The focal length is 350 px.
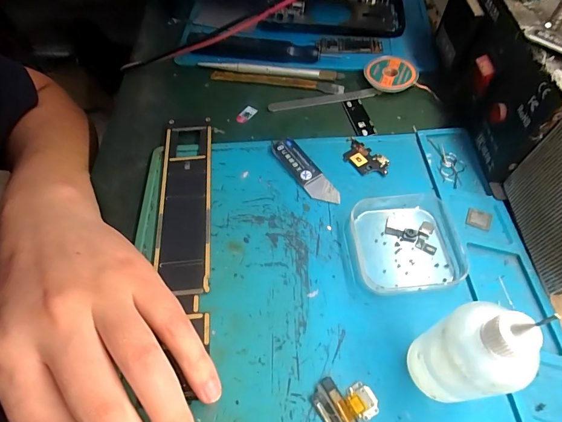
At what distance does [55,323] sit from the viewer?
15.0 centimetres

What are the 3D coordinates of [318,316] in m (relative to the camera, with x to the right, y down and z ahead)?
(0.022, 0.062, 0.204)

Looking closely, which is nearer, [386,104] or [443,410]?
[443,410]

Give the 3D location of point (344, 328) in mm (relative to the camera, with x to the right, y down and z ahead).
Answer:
(36, 67, 199)

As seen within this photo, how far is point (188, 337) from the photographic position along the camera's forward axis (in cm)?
17.4

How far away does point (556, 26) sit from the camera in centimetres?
20.0

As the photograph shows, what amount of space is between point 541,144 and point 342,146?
0.407ft

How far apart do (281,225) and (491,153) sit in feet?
0.496

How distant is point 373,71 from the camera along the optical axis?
29.9 cm

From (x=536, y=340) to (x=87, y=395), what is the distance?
170 mm

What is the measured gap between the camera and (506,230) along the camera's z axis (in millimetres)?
225

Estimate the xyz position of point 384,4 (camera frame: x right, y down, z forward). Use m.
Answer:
(0.107, -0.213, 0.359)

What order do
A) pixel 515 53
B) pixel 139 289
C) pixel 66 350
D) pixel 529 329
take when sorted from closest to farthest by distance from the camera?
pixel 529 329 → pixel 66 350 → pixel 139 289 → pixel 515 53

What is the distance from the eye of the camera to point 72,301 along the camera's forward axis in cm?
15.7

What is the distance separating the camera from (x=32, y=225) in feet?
0.636

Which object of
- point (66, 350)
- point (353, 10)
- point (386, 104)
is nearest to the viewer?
point (66, 350)

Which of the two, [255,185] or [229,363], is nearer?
[229,363]

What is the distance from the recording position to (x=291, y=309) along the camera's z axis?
206mm

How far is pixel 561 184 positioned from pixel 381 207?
9.8 centimetres

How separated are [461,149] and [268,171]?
0.479 ft

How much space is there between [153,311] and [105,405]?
0.142 feet

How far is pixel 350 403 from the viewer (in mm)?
177

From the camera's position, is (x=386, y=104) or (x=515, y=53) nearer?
(x=515, y=53)
